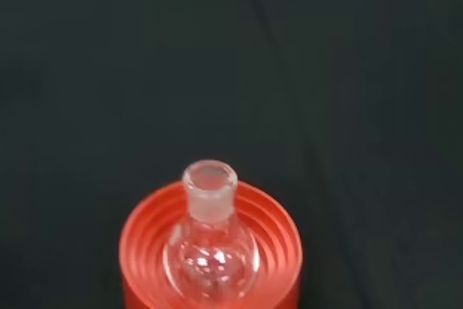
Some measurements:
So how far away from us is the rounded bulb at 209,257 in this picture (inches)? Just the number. 18.3
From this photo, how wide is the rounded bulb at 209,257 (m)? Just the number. 0.042
